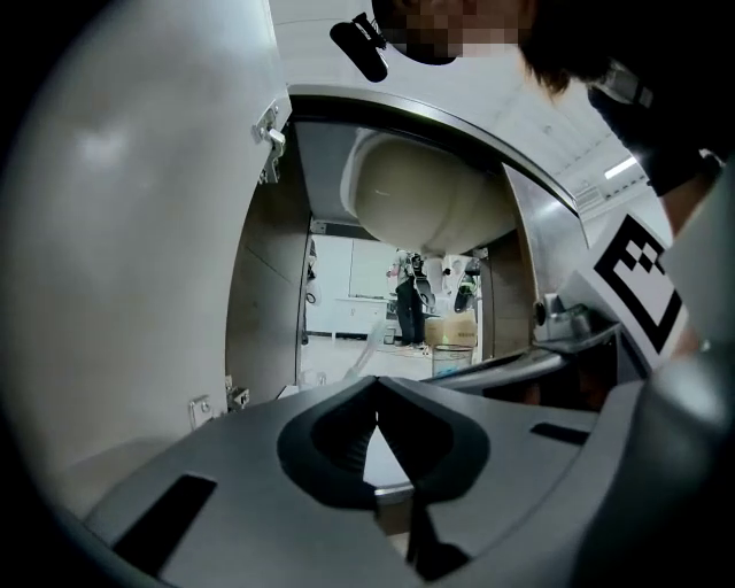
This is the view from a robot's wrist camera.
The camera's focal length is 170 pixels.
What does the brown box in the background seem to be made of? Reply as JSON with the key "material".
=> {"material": "cardboard"}
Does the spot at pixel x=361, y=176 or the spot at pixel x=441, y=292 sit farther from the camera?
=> spot at pixel x=441, y=292
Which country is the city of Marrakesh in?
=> Marrakesh is in Morocco.
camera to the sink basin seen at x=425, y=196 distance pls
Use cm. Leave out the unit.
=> 32.7
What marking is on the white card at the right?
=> It has a thick black square outline with a small black and white checkered pattern inside.
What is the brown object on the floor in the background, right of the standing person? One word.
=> Box
